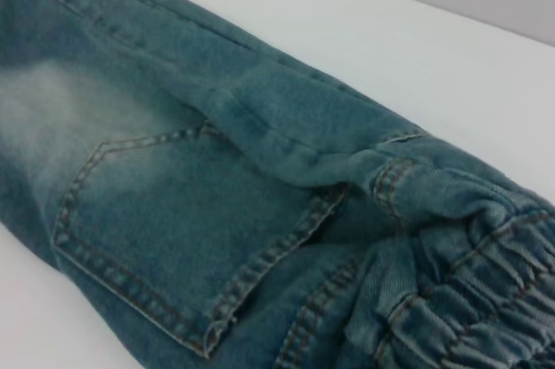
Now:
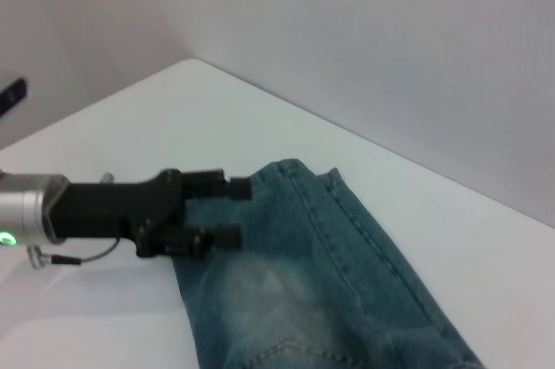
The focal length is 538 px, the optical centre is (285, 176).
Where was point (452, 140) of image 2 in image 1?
out of view
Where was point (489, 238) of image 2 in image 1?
[343, 22]
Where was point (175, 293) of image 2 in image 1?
out of view
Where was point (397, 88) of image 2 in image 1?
out of view
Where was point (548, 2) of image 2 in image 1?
out of view
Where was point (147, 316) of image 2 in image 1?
out of view
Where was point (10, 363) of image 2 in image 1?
out of view
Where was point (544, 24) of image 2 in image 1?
out of view
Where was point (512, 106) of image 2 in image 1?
out of view
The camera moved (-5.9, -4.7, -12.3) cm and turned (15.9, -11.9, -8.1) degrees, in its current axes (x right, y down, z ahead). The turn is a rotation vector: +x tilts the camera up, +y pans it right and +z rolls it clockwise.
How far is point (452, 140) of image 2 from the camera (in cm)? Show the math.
In image 1: out of view, so can't triangulate
Depth: about 51.5 cm
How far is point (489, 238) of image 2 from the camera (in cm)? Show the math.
In image 1: (343, 22)
Lens distortion: small
Without the rotation = (343, 22) rotated by (-15.9, 11.9, 8.1) degrees = (467, 190)
Parallax in y = 190 - 238 = -48 px
Pixels from centre = 190 - 176 = 14 px
Depth = (focal length * move down - pixels from centre * move ahead) / parallax = (538 * (-4.7) - 14 * (-12.3)) / (-48) = (-2528.6 - (-172.2)) / (-48) = -2356.4 / (-48) = 49.1 cm
